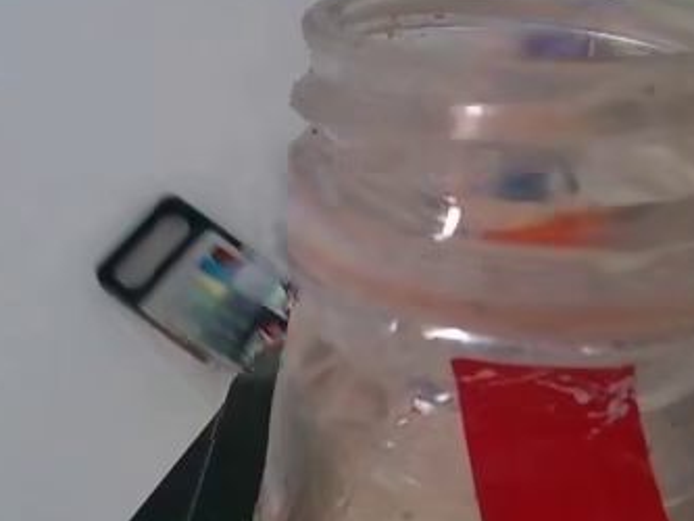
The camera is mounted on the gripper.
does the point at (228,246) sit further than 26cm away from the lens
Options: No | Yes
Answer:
Yes
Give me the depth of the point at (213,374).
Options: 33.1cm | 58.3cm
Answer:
58.3cm
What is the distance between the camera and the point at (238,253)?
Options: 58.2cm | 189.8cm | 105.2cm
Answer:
58.2cm
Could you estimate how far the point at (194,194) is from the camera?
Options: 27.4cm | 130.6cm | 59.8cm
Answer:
59.8cm
